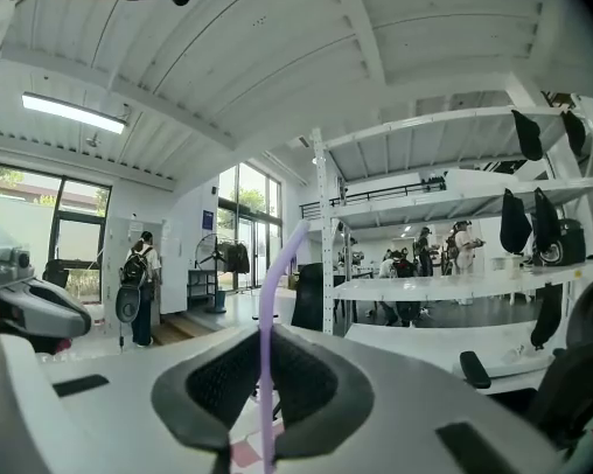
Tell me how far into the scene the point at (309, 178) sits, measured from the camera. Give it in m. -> About 7.10m.
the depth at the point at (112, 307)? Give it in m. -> About 1.59m.
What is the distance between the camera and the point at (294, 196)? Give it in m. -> About 7.02m.
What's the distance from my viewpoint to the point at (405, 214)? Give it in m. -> About 0.98m.
